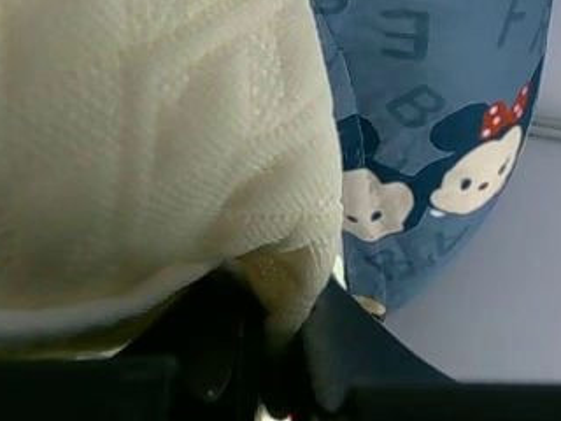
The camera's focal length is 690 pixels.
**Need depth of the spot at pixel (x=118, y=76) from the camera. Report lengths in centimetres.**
8.1 cm

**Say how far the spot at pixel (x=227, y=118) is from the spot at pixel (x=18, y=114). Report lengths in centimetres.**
2.6 cm

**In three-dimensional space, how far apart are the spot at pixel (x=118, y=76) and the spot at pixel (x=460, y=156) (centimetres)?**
71.7 cm

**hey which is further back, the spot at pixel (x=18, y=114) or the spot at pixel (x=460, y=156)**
the spot at pixel (x=460, y=156)

